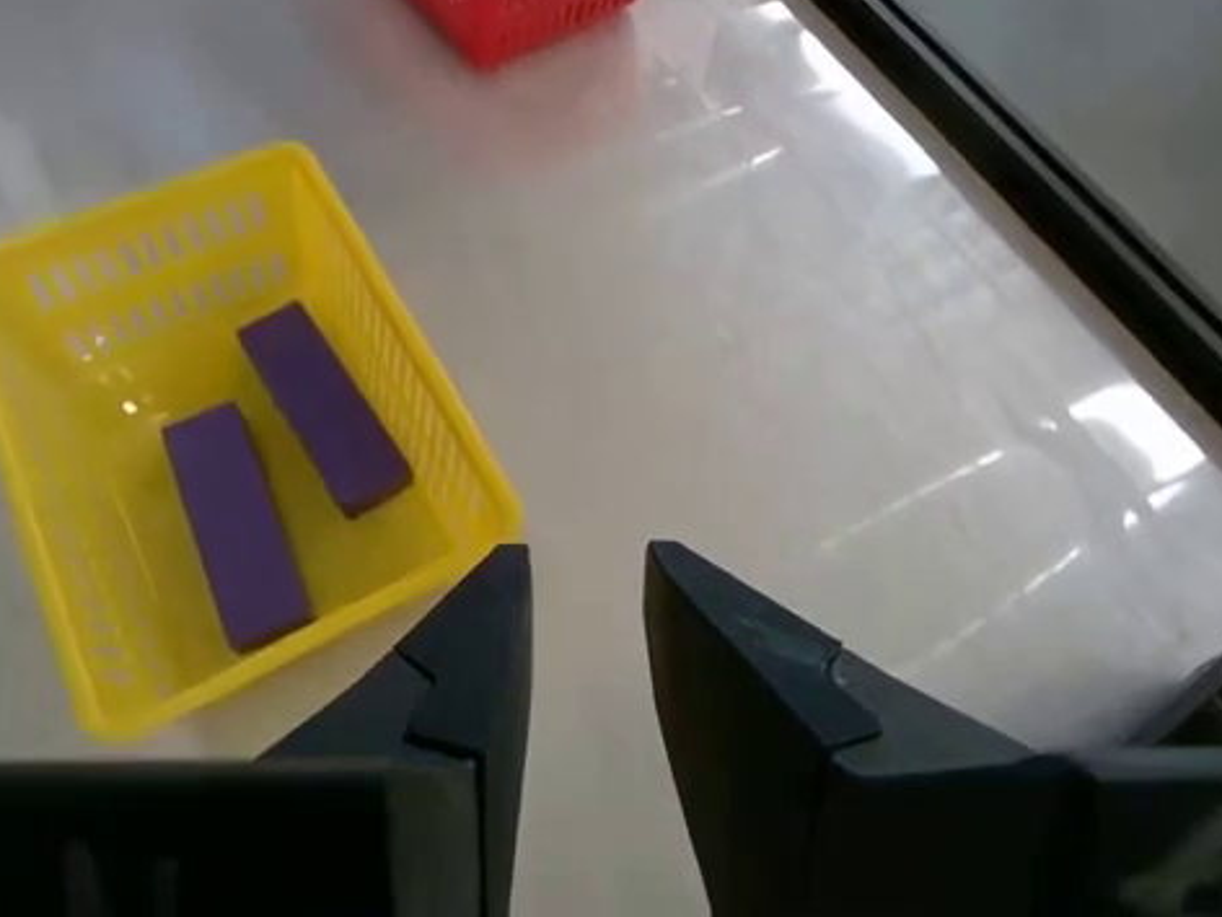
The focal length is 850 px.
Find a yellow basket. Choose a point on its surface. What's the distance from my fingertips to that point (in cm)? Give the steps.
Where the fingertips would meet: at (606, 590), depth ≈ 10.9 cm
Yellow basket: at (102, 306), depth ≈ 26.9 cm
Forward = object depth − fingertip depth = 26.9 − 10.9 = 16.0 cm
Right of the fingertips ≈ -14.6 cm
Down from the fingertips ≈ -6.3 cm
Total distance = √(forward² + right² + down²) = √(16.0² + (-14.6)² + (-6.3)²) = 22.6 cm
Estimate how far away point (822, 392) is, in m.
0.311
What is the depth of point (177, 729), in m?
0.241
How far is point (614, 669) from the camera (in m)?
0.259
